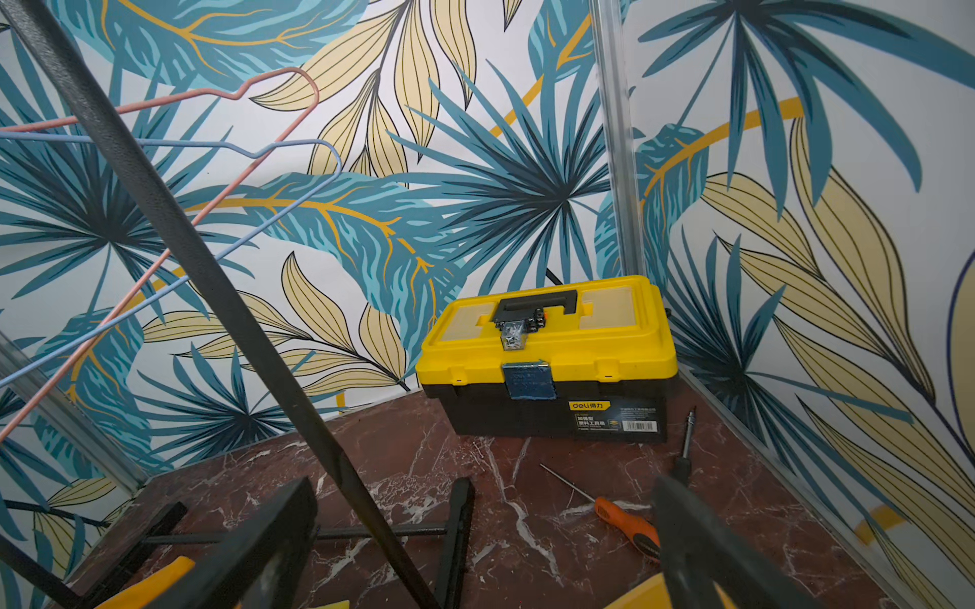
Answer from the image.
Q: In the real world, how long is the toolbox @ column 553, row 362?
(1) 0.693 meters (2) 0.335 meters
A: (2) 0.335 meters
